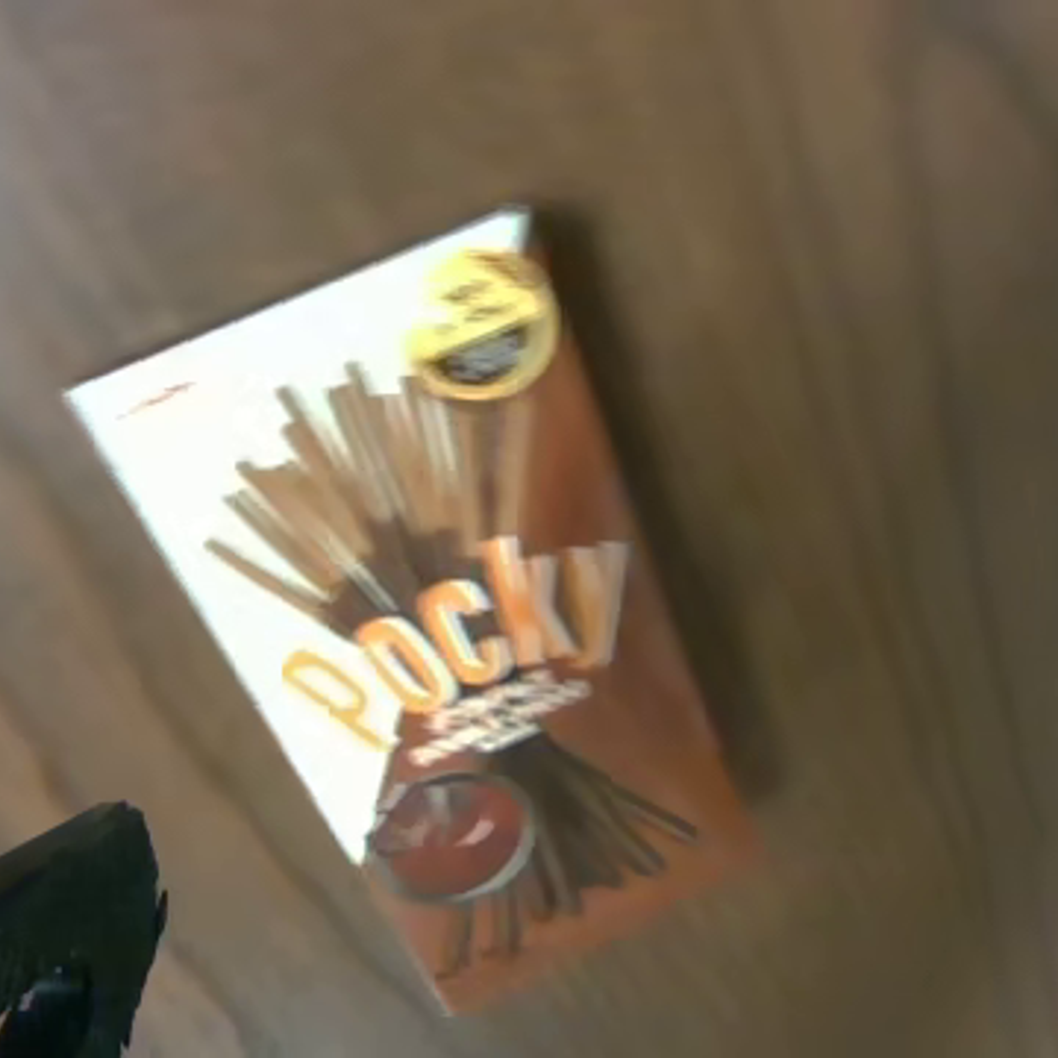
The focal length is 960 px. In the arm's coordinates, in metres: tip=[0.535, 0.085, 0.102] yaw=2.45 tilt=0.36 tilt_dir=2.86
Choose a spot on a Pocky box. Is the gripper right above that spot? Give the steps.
Pocky box: at (418, 589)
Where the gripper would land: (450, 593)
Gap right in the picture ~ -0.005 m
Gap up in the picture ~ 0.001 m
Picture right, in the arm's axes = (cos(yaw), sin(yaw)) = (cos(2.45), sin(2.45)) = (-0.770, 0.638)
Picture up, in the arm's axes = (-sin(yaw), cos(yaw)) = (-0.638, -0.770)
Move = gap right * picture right + gap up * picture up = -0.005 * (-0.770, 0.638) + 0.001 * (-0.638, -0.770) = (0.003, -0.004) m
Target = tip + move = (0.535, 0.085) + (0.003, -0.004) = (0.538, 0.081) m
Distance to move = sqrt(0.003**2 + (-0.004)**2) = 0.005 m
Lined up (within 0.02 m)? 0.005 < 0.02, so yes
